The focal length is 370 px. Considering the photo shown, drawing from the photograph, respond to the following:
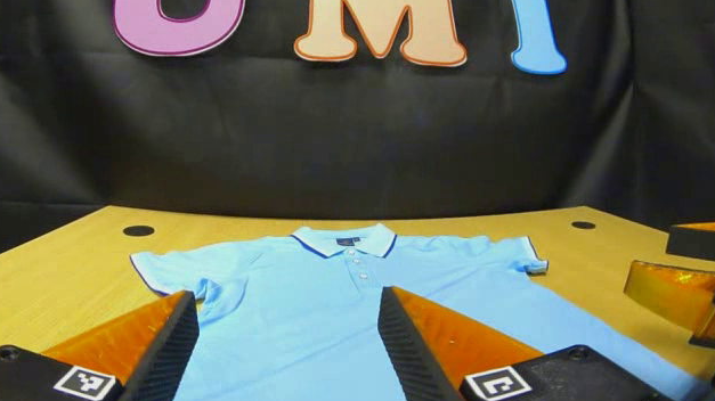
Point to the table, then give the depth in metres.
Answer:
(43, 283), 0.298 metres

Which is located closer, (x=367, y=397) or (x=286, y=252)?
(x=367, y=397)

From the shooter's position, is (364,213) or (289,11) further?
(364,213)

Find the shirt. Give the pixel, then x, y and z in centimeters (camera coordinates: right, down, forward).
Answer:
(306,340), at (-4.0, 14.4, 30.5)

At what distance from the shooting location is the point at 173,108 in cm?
58.2

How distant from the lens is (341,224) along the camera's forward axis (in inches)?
26.69

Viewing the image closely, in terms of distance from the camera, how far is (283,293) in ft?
1.31

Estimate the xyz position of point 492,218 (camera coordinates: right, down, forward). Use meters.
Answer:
(0.278, 0.049, 0.718)

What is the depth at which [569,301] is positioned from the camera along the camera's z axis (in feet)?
1.18

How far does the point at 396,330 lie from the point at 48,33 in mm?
837

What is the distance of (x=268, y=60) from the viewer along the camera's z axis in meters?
0.59

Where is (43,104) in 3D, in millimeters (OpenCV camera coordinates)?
(-623, -195, 505)

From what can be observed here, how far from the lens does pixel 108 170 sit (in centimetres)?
58.9

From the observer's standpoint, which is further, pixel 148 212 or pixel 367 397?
pixel 148 212

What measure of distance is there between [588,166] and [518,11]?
0.46 meters

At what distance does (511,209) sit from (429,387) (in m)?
0.75

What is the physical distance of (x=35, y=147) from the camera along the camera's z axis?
1.697 feet

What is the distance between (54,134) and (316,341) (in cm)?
66.9

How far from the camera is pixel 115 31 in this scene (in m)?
0.51
